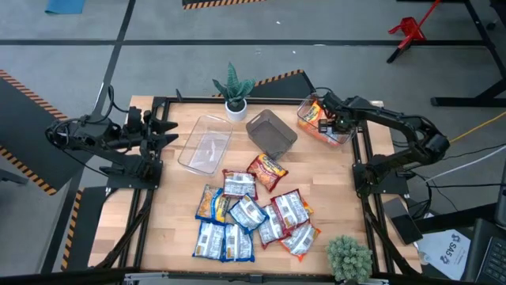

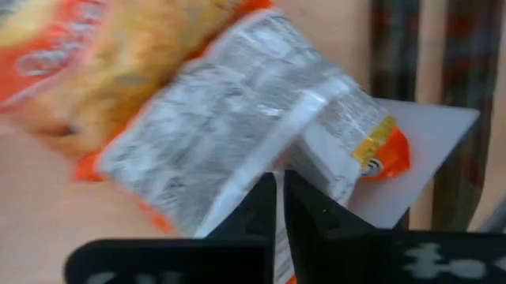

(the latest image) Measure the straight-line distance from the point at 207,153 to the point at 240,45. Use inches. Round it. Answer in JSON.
{"result_in": 2}
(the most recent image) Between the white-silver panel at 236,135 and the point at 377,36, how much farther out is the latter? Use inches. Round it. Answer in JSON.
{"result_in": 2}
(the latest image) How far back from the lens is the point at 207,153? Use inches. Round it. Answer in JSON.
{"result_in": 4}
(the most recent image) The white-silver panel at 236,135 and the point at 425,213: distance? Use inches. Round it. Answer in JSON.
{"result_in": 7}
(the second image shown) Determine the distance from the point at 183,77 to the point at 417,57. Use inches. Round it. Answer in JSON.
{"result_in": 6}
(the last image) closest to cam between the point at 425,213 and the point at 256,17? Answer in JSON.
{"result": "point at 256,17"}
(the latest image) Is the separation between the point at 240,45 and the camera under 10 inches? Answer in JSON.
{"result": true}
